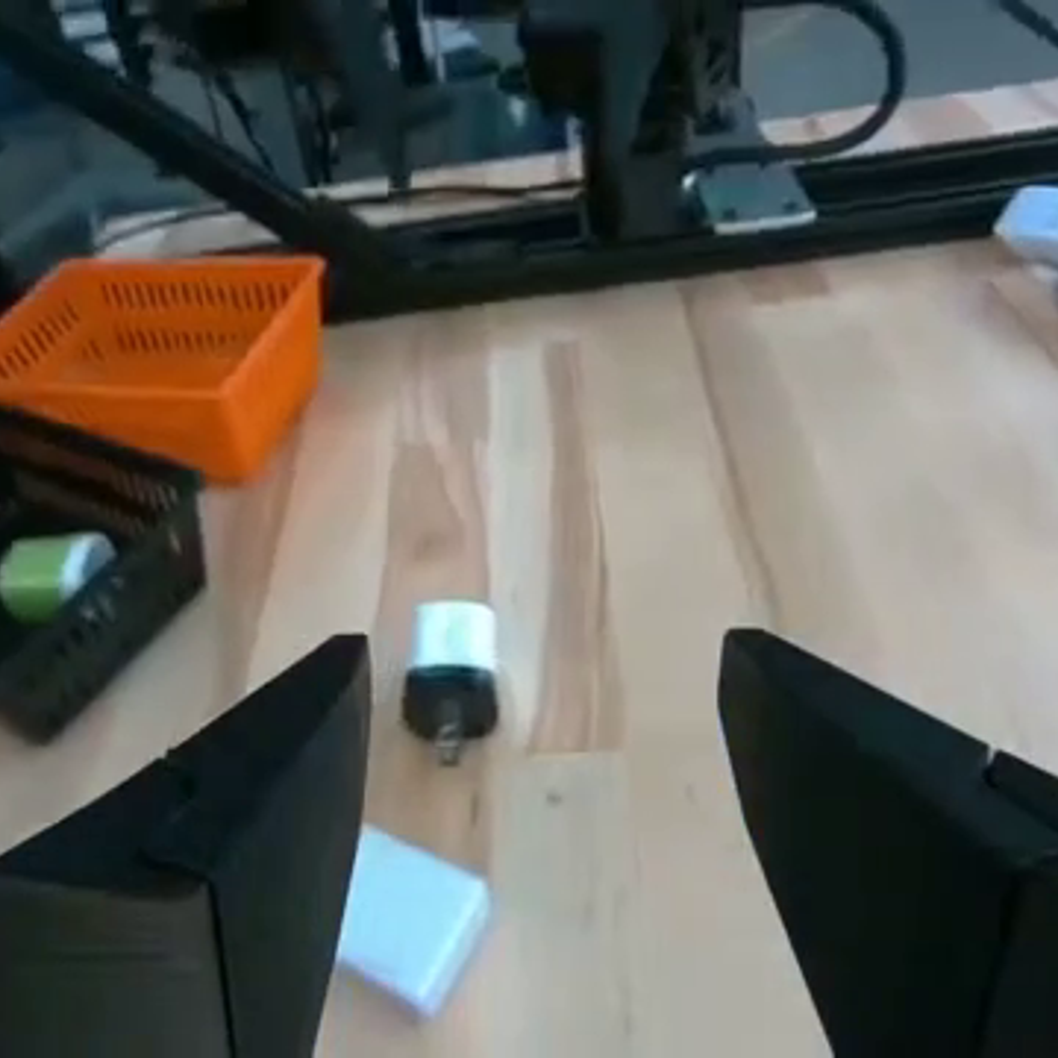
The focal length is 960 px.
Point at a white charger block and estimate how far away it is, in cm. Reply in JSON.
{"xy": [418, 897], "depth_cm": 25.6}
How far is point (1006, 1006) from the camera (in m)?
0.06
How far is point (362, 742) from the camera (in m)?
0.10
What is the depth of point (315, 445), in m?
0.44
